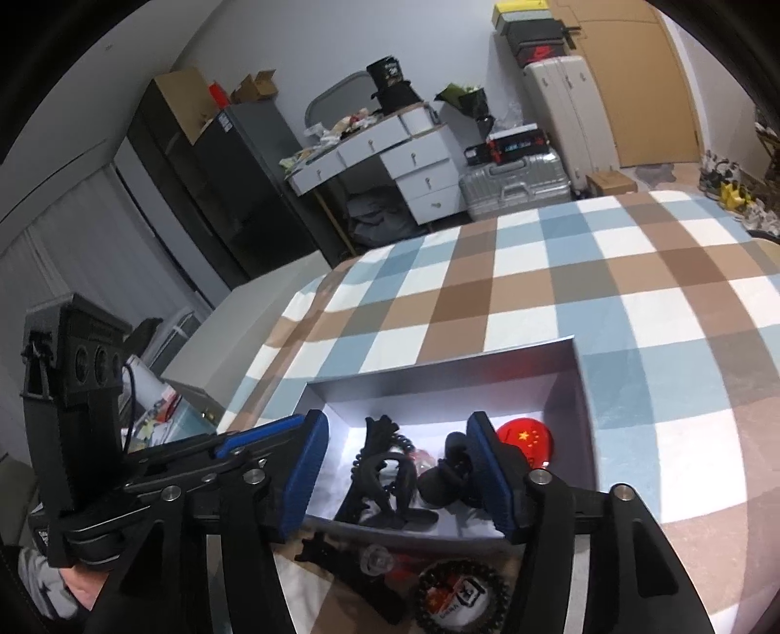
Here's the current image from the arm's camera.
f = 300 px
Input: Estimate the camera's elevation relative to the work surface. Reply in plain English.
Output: The camera is 17.6 cm above the work surface.
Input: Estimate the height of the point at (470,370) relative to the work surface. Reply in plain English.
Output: Relative to the work surface, the height of the point at (470,370) is 5.1 cm.
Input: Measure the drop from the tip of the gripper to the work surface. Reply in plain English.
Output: The fingertips are 7.7 cm off the work surface.
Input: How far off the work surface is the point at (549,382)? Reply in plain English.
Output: Measured up from the work surface, the point at (549,382) is at 3.1 cm.
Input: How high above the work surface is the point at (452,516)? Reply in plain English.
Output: The point at (452,516) is 0.0 cm above the work surface.
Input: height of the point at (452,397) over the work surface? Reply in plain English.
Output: The point at (452,397) is 3.0 cm above the work surface.
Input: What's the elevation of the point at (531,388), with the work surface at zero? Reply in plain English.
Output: The point at (531,388) is 2.7 cm above the work surface.
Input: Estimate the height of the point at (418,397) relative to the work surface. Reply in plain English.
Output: The point at (418,397) is 3.5 cm above the work surface.
